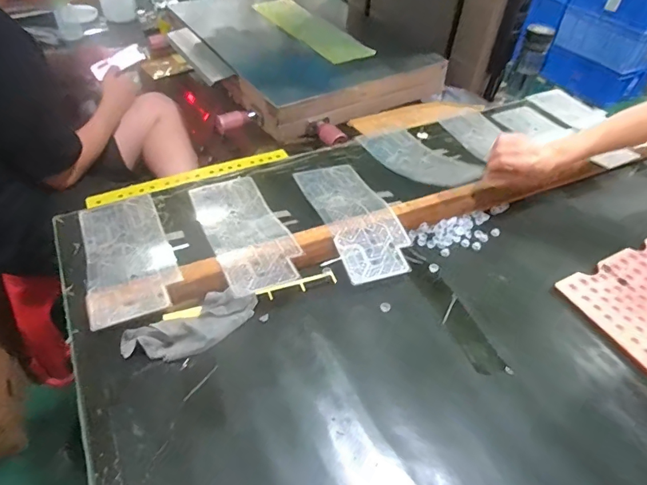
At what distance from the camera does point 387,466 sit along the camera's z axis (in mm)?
485

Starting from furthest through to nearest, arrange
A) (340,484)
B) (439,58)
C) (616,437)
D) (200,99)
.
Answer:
(200,99) → (439,58) → (616,437) → (340,484)

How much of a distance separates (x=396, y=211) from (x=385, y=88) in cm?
45.0

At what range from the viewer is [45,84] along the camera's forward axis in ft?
4.01

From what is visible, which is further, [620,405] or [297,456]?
[620,405]

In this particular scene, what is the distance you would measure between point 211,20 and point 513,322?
1.22 m

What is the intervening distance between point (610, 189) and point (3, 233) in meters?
1.66

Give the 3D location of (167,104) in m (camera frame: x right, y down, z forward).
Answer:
(-0.432, -0.383, 1.218)

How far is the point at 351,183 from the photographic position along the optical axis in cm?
80.4

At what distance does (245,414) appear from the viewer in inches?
20.26

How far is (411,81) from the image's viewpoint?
3.498 ft

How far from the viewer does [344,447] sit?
0.49 metres

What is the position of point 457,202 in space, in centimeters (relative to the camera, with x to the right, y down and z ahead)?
(22.5, -6.7, 74.3)

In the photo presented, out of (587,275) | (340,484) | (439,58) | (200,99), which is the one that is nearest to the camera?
(340,484)

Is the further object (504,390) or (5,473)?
(5,473)

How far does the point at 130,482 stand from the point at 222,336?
0.18 meters

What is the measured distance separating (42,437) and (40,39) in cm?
127.3

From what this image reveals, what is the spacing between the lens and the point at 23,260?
144.3 cm

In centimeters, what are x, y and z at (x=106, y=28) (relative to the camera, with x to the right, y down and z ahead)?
(-79.2, -78.3, 160.2)

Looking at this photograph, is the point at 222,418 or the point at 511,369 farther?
the point at 511,369

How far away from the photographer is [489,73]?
123.7 centimetres

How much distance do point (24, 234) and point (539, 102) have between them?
1.56 metres

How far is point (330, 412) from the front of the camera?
0.52 meters
